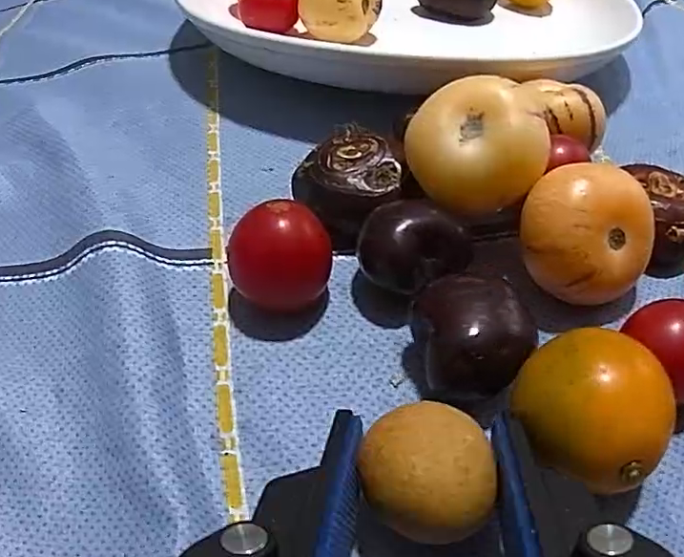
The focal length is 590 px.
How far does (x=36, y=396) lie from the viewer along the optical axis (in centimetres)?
14.7

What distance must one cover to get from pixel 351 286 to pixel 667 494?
0.348ft

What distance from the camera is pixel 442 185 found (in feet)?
0.538

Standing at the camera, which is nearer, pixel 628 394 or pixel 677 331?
pixel 628 394

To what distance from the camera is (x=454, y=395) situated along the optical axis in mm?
139

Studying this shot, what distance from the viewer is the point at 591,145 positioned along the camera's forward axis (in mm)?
198

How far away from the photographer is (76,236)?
0.190 m

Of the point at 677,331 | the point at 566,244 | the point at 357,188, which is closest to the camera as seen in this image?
the point at 677,331

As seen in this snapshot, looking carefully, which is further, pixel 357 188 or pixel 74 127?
pixel 74 127

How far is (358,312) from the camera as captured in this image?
168 millimetres

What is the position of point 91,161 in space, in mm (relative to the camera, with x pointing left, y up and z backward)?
(103, 46, -220)

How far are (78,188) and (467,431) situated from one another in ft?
0.561

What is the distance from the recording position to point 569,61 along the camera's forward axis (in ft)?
0.701

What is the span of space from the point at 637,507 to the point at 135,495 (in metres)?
0.119

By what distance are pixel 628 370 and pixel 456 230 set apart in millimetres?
66

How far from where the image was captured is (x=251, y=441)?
140 millimetres

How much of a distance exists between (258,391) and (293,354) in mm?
15

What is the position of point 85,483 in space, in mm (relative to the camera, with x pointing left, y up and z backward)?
(65, -49, -129)

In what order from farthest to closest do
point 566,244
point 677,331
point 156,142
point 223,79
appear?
point 223,79, point 156,142, point 566,244, point 677,331

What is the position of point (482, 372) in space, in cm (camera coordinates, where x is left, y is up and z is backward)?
(-3.3, -2.2, -13.3)

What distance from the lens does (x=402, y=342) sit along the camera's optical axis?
0.525ft

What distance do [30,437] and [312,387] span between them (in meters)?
0.079

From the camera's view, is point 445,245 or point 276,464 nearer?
point 276,464
